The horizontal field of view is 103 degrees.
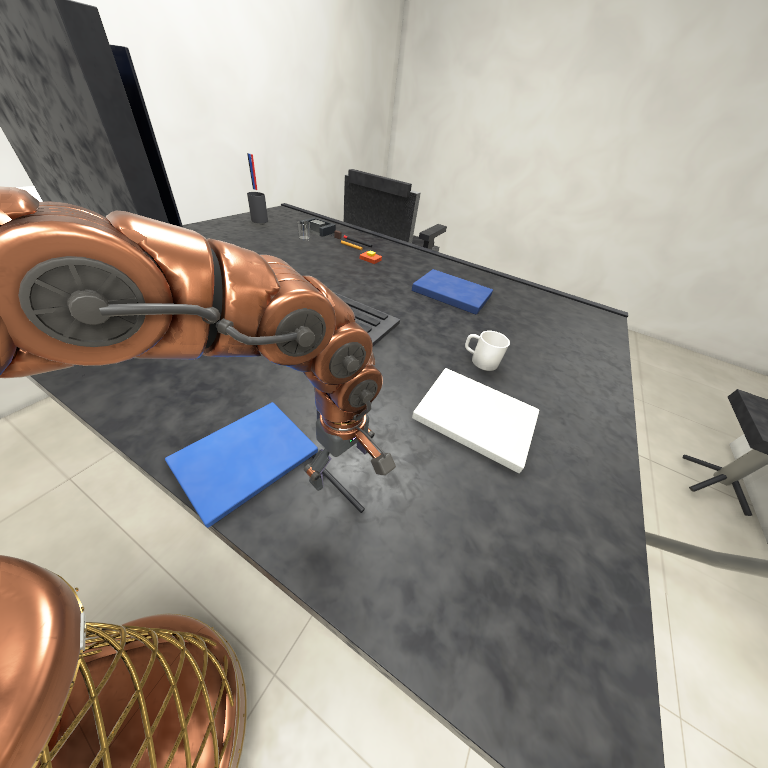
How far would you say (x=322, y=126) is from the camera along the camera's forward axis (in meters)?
2.392

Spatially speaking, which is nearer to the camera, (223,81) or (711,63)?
(223,81)

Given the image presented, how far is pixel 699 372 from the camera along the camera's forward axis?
2.597 meters

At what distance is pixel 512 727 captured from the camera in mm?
401

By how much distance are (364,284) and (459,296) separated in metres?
0.406

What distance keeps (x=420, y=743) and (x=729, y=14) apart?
4.027 m

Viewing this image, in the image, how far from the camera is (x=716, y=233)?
238.6 cm

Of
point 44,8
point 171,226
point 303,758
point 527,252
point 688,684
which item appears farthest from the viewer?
point 527,252

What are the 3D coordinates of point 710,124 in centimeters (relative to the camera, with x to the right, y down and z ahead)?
(229.0, -182.0, 212.3)

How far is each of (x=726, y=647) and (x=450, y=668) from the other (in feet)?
5.044

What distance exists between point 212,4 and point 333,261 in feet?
4.785

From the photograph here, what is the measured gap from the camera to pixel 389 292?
1.279 m

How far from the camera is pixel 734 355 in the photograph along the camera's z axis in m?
2.729

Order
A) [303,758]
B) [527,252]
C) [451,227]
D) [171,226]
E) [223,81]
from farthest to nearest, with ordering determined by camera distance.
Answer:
[451,227] → [527,252] → [223,81] → [303,758] → [171,226]

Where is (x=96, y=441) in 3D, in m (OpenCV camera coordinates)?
(-1.393, 0.279, 1.467)

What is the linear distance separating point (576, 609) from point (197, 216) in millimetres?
2468

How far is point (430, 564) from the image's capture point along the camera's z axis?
1.748 ft

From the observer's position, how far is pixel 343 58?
7.526 ft

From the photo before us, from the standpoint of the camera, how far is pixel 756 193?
85.97 inches

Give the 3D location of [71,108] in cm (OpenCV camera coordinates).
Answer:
(-60.9, -53.7, 59.0)

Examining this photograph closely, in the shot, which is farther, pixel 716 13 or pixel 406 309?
pixel 716 13

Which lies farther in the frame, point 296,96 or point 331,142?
point 331,142

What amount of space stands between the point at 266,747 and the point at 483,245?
3784mm
